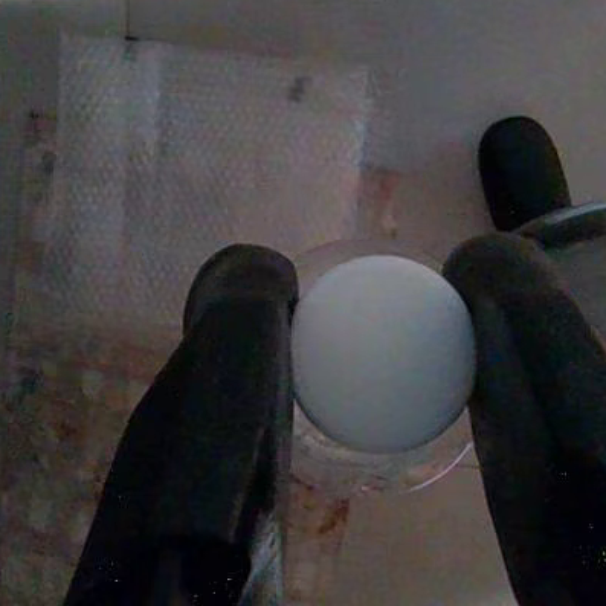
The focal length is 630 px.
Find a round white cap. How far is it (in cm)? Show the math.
Position in the image: (382, 350)
Edges: (384, 255), (384, 452)
Size in pixels = 452 - 255 = 197 px
Actual size ~ 2.7 cm
Depth = focal length * actual size / size in pixels = 630 * 2.7 / 197 = 8.6 cm
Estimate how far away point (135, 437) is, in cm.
6.5
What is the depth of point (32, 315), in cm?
65.6
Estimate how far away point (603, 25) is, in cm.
56.0
